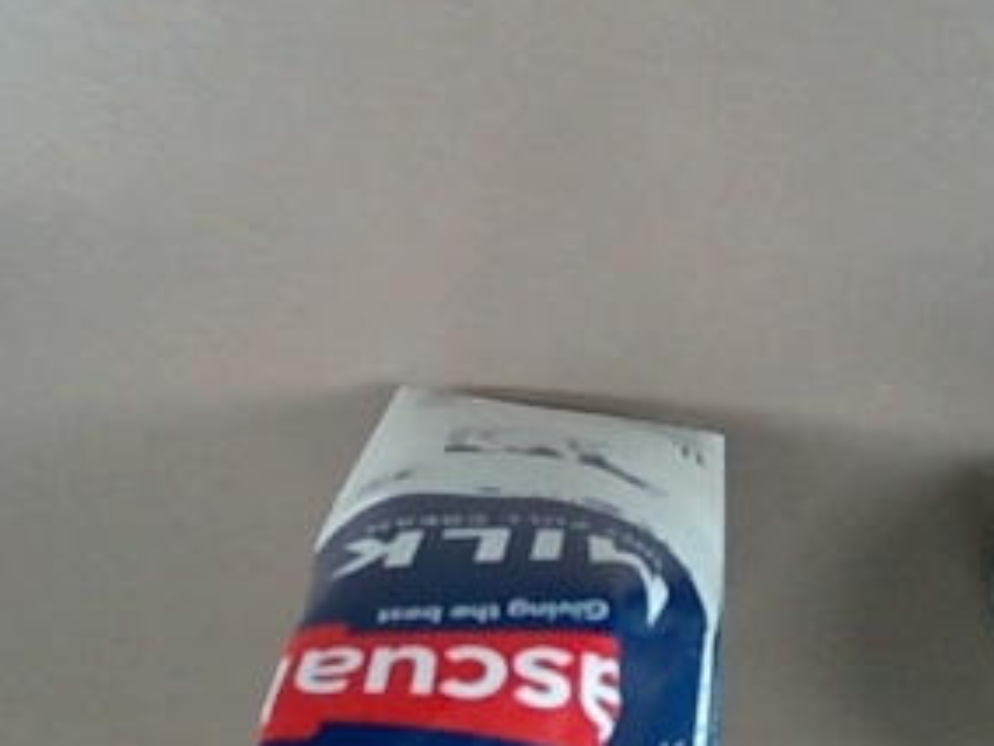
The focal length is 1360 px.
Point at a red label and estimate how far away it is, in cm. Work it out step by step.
Position in the image: (505, 684)
Edge pixels: (275, 686), (618, 696)
Span in the image = √((618 − 275)² + (696 − 686)²) = 343 px
Actual span ≈ 3.7 cm
Distance from the camera = focal length × actual span ÷ span in the image = 1360 × 3.7 ÷ 343 = 14.7 cm
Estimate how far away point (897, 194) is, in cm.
31.2
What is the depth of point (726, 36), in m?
0.309
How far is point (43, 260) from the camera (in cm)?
33.2
